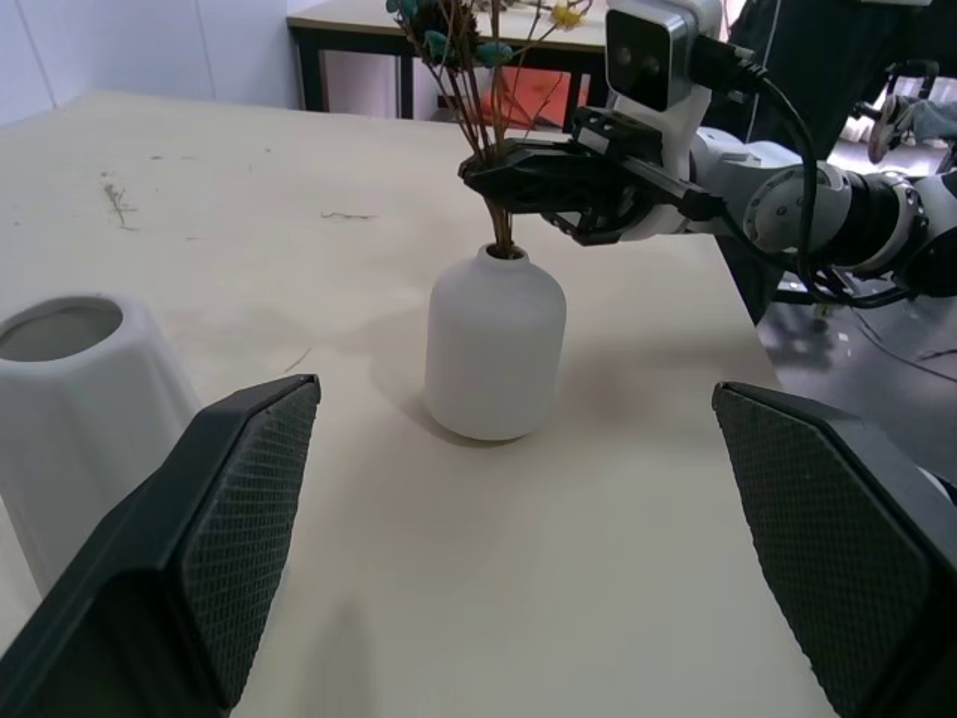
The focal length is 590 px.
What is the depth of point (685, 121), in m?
0.275
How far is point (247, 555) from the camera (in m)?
0.072
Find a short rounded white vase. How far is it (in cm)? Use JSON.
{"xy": [497, 310], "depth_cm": 27.5}
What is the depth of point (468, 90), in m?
0.219
